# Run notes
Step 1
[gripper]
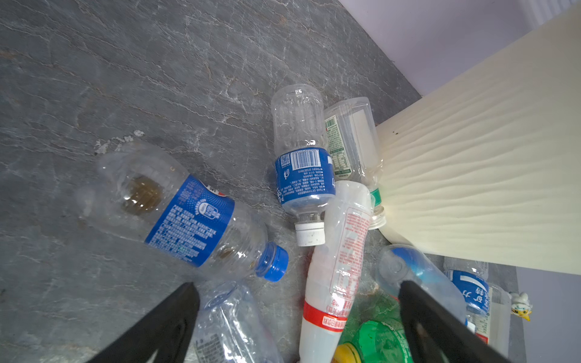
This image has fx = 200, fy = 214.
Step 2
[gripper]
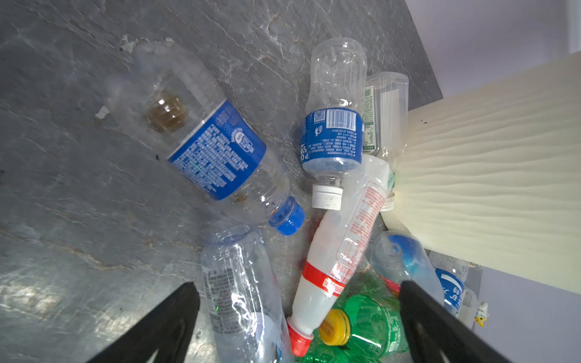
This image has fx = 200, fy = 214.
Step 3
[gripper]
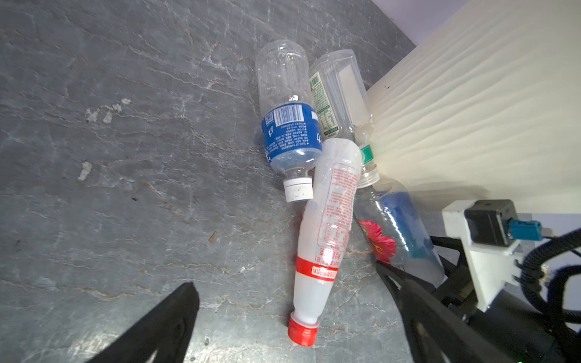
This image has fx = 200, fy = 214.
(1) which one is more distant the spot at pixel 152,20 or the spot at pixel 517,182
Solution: The spot at pixel 152,20.
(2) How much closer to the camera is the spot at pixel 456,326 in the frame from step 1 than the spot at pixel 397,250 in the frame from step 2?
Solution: 20.5 cm.
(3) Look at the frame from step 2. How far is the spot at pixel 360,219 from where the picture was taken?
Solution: 21.2 cm.
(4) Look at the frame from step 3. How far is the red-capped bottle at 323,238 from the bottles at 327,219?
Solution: 1.8 cm.
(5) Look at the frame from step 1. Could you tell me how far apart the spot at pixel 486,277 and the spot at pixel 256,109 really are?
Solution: 45.8 cm.
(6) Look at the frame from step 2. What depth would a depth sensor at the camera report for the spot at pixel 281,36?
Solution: 22.5 cm.
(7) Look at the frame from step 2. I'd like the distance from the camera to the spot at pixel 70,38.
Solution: 13.1 cm.
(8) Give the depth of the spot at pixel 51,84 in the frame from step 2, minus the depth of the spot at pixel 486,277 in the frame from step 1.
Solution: -22.5 cm.
